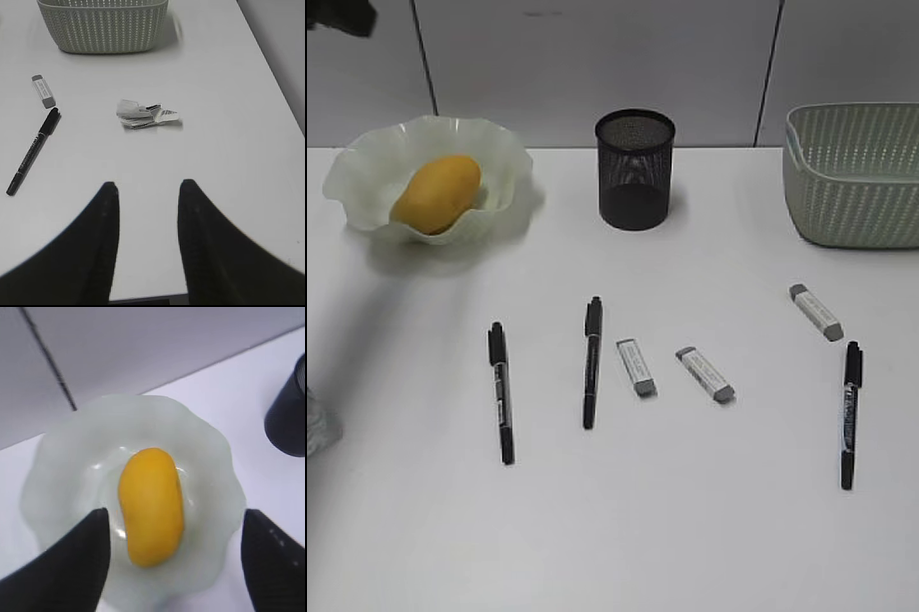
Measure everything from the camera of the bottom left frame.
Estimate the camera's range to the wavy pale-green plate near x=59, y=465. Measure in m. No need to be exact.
0.32 m
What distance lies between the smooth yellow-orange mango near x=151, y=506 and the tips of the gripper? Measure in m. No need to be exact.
0.19 m
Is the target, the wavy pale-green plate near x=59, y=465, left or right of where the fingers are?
left
